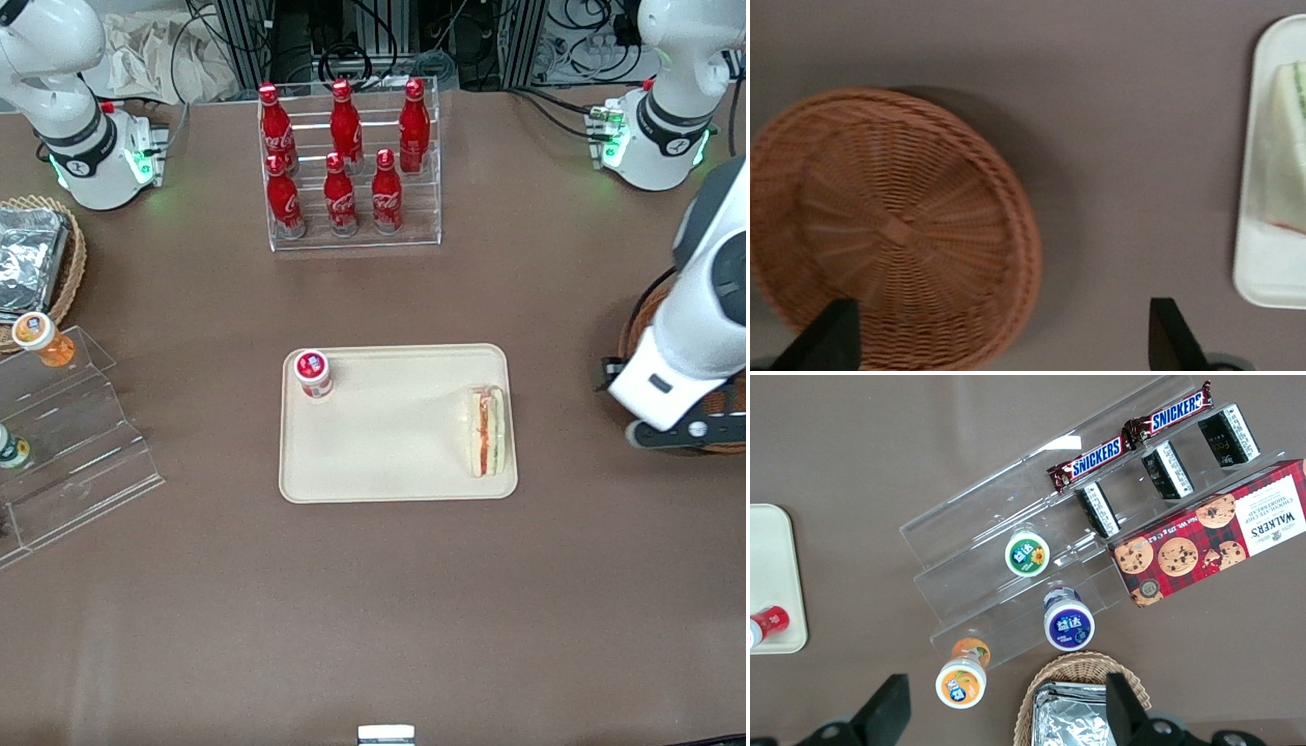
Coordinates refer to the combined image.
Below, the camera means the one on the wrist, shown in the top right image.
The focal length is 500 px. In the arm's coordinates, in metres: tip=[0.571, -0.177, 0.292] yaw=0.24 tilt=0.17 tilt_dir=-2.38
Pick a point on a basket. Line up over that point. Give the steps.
Basket: at (891, 228)
Going straight down, the gripper lands at: (1090, 116)
Error right in the picture ≈ -0.194 m
Error up in the picture ≈ -0.112 m
Picture right, in the arm's axes = (cos(yaw), sin(yaw)) = (cos(0.24), sin(0.24)) = (0.971, 0.238)
Picture up, in the arm's axes = (-sin(yaw), cos(yaw)) = (-0.238, 0.971)
Move = error right × picture right + error up × picture up = -0.194 × (0.971, 0.238) + (-0.112) × (-0.238, 0.971) = (-0.162, -0.155) m
Goal = tip + move = (0.571, -0.177) + (-0.162, -0.155) = (0.409, -0.332) m
Length of the move = √((-0.162)² + (-0.155)²) = 0.224 m
Lined up before the move (within 0.02 m)? 0.224 ≥ 0.02, so no
